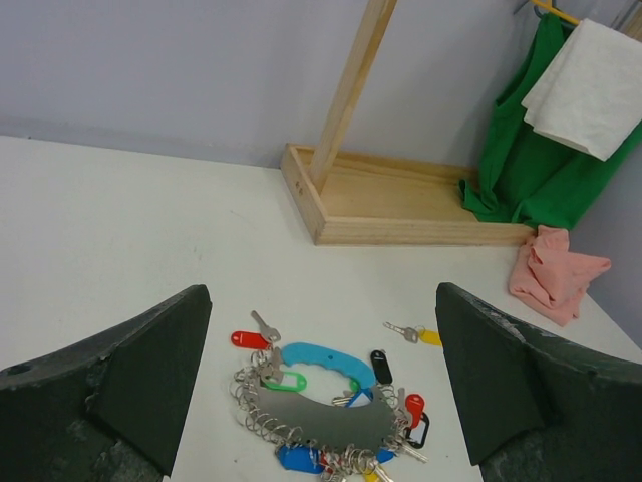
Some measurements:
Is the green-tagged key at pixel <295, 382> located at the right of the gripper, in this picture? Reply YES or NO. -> NO.
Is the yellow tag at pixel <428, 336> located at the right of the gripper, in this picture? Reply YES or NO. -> YES.
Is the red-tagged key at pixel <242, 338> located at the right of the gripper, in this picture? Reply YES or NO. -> NO.
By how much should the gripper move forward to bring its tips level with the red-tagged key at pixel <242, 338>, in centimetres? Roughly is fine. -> Approximately 12 centimetres.
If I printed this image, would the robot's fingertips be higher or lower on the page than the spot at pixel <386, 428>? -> Higher.
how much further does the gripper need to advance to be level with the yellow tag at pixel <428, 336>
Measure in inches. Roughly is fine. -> Approximately 7 inches.
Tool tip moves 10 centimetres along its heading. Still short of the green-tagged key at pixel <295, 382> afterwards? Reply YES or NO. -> NO.
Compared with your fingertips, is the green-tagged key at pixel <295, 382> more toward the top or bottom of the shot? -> Bottom.
